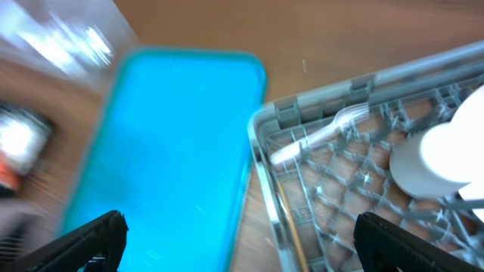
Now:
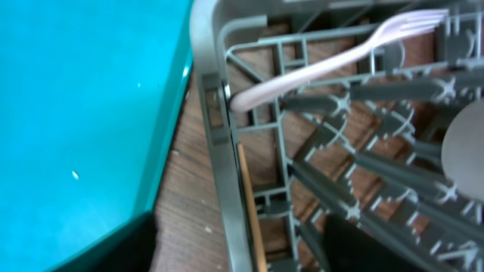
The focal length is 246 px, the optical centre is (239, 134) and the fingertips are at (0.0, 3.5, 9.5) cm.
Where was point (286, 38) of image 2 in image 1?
[294, 127]
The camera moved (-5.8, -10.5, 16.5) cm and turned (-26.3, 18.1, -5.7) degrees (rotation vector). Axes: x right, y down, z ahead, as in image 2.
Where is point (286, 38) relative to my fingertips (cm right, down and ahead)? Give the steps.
Same point in image 1: (294, 127)
Lens distortion: small
Corrected for the turn = (294, 127) rotated by (26.3, -18.1, 5.7) degrees = (223, 7)
Disparity in x = 223 - 286 = -63 px
Pixels from centre = 223 - 239 = -16 px
Depth = (focal length × move right - pixels from centre × move ahead) / disparity = (246 × (-5.8) - (-16) × 16.5) / (-63) = (-1426.8 - (-264)) / (-63) = -1162.8 / (-63) = 18.5 cm
Right of the camera = (x - centre x) × depth / focal length = (286 - 239) × 18.5 / 246 = 3.5 cm
Down from the camera = (y - centre y) × depth / focal length = (38 - 134) × 18.5 / 246 = -7.2 cm
Offset = (right, down, depth) - fingertips = (3.5, -7.2, 18.5) - (0.0, 3.5, 9.5) = (3.5, -10.7, 9.0) cm
Between the fingers? no
